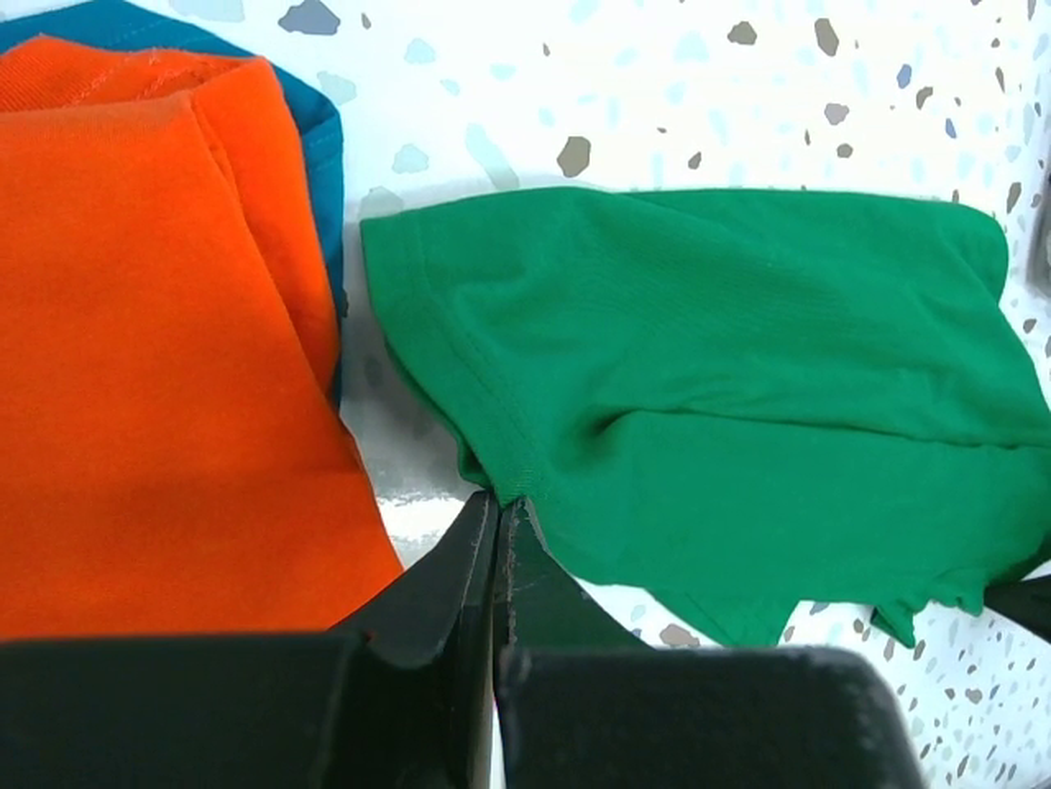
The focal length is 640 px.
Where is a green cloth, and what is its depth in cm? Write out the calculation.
Pixel: (757, 401)
Edge pixels: (706, 191), (706, 632)
Span in pixels = 632 - 191 = 441 px
Real span: about 22.3 cm
Distance = focal length * real span / span in pixels = 640 * 22.3 / 441 = 32.4 cm
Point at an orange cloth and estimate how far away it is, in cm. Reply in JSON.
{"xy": [188, 493], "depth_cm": 17.2}
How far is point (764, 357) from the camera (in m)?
0.31
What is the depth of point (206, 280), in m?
0.16
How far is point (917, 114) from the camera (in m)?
0.38
